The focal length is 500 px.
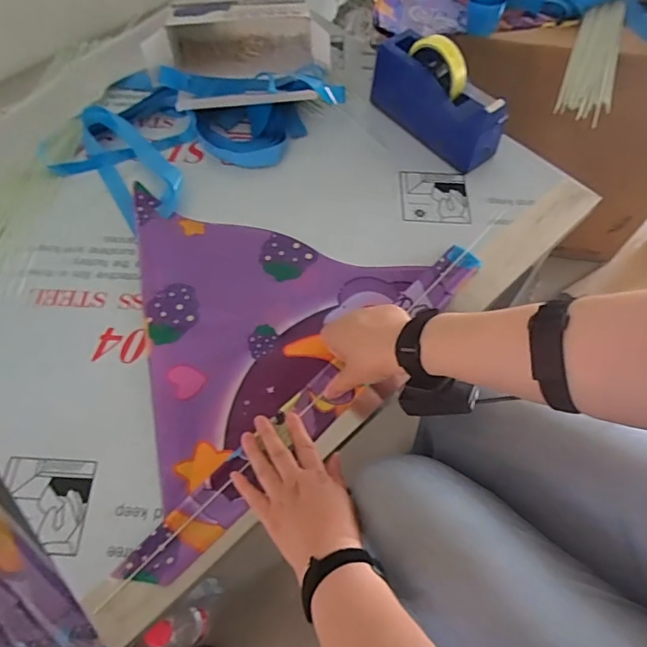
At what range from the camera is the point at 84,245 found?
648 mm

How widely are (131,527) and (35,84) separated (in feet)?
2.22

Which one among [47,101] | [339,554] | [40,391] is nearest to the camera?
[339,554]

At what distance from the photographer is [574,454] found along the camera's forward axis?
0.46 metres

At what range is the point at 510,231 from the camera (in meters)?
0.67

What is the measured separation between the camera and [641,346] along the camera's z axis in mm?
305

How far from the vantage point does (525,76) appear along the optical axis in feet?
2.60

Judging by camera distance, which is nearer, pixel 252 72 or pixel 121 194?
pixel 121 194

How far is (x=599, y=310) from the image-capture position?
343mm

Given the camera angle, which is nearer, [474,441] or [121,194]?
[474,441]

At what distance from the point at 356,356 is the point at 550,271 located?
2.752 ft

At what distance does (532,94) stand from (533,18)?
0.11 m

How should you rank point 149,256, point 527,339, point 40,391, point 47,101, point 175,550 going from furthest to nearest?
point 47,101 > point 149,256 > point 40,391 > point 175,550 > point 527,339

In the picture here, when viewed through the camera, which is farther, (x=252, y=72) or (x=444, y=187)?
(x=252, y=72)

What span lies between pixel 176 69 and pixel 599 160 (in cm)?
73.8

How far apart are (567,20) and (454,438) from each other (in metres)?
0.70

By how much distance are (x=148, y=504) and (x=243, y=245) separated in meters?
0.33

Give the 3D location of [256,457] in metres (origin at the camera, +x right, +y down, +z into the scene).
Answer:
(-0.069, 0.138, 0.517)

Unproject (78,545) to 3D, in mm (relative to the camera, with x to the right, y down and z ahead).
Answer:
(-238, 216, 487)

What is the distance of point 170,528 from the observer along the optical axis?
1.616 ft

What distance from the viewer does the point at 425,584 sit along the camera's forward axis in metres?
0.42

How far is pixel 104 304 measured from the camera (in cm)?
61.1

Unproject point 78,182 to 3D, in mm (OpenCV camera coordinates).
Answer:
(-338, -194, 693)
